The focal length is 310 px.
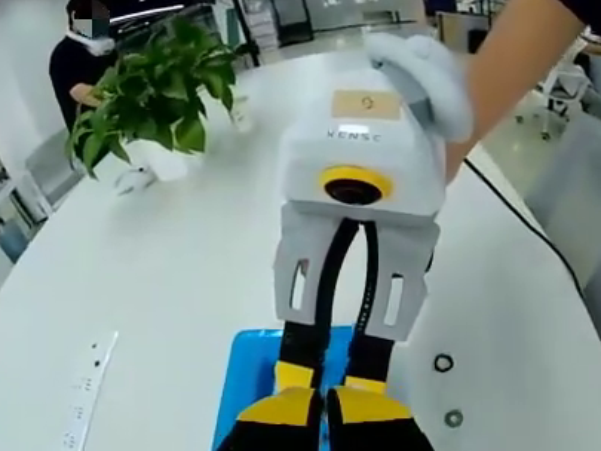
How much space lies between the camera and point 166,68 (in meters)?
0.464

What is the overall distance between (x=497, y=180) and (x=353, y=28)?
240.32 inches

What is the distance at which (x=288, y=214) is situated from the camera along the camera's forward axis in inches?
6.74

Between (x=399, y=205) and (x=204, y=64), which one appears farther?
(x=204, y=64)

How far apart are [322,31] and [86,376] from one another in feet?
21.340

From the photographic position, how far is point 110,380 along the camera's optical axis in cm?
29.6

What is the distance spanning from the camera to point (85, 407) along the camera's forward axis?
0.267 metres

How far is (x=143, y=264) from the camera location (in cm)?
45.1

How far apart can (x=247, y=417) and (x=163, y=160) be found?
64.8 centimetres

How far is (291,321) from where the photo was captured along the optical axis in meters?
0.155

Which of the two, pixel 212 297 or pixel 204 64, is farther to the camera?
pixel 204 64

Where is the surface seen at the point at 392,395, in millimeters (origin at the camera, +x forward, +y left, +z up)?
(230, -77, -144)

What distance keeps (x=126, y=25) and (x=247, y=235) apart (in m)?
6.088

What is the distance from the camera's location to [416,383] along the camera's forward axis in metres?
0.232

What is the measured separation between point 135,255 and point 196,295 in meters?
0.184

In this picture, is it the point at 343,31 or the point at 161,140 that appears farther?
the point at 343,31

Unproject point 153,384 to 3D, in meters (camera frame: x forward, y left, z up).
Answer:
(0.284, 0.165, -0.171)

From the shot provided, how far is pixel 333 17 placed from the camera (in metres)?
5.107

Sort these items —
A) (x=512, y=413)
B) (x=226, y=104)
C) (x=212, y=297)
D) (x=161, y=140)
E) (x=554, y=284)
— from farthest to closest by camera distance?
1. (x=226, y=104)
2. (x=161, y=140)
3. (x=212, y=297)
4. (x=554, y=284)
5. (x=512, y=413)

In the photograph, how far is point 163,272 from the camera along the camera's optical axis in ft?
1.398

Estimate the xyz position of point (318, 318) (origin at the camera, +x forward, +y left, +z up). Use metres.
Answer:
(0.154, -0.009, -0.047)

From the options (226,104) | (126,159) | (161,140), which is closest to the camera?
(161,140)

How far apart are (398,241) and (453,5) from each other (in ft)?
20.422
